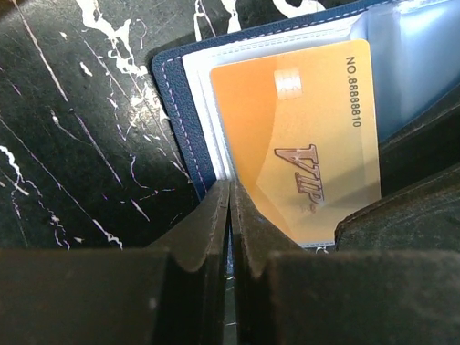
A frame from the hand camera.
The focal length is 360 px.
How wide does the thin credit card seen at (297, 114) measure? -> 52 mm.
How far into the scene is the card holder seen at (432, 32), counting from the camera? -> 122 mm.
